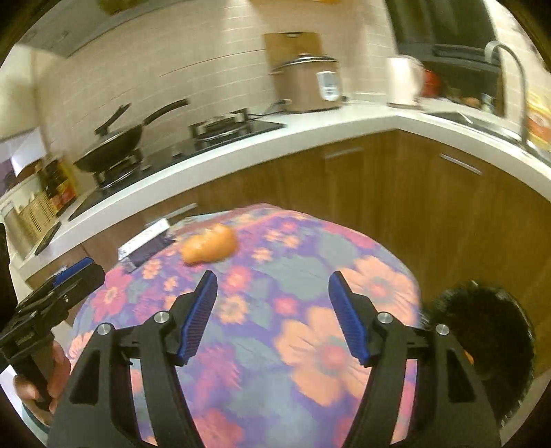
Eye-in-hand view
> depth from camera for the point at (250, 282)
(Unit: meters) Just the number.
0.281
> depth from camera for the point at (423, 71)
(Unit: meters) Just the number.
0.508
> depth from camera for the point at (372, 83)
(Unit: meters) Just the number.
0.884
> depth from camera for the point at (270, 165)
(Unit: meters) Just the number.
0.516
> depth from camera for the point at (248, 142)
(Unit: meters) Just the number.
0.483
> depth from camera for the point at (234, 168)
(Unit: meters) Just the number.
0.473
